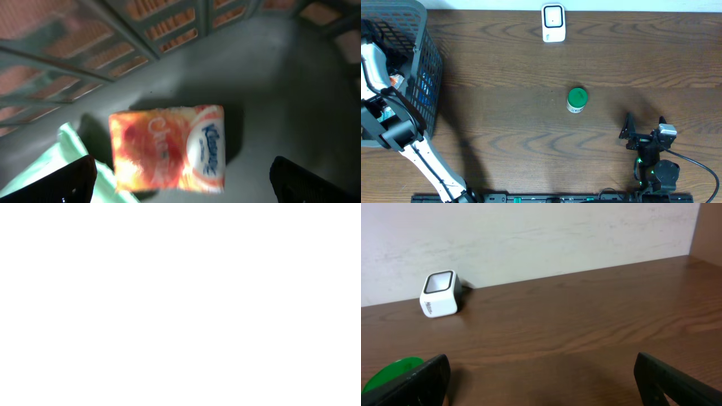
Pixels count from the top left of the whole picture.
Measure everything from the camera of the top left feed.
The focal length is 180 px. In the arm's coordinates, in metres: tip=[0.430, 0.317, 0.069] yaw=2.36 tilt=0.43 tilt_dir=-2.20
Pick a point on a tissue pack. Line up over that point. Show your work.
Tissue pack: at (169, 147)
Where the gripper would land: (182, 156)
Gap right in the image ≈ -0.008 m
Gap up in the image ≈ 0.006 m
Image right, in the arm's axes = (cos(yaw), sin(yaw)) = (cos(2.36), sin(2.36)) = (-0.710, 0.704)
Image up, in the arm's axes = (-sin(yaw), cos(yaw)) = (-0.704, -0.710)
Move = gap right · image right + gap up · image up = -0.008 · (-0.710, 0.704) + 0.006 · (-0.704, -0.710) = (0.001, -0.010) m
Target = tip + move = (0.430, 0.317) + (0.001, -0.010) = (0.431, 0.307) m
Length of the move = √(0.001² + (-0.010)²) = 0.010 m
Lined up before moving (within 0.02 m)? 0.010 < 0.02, so yes
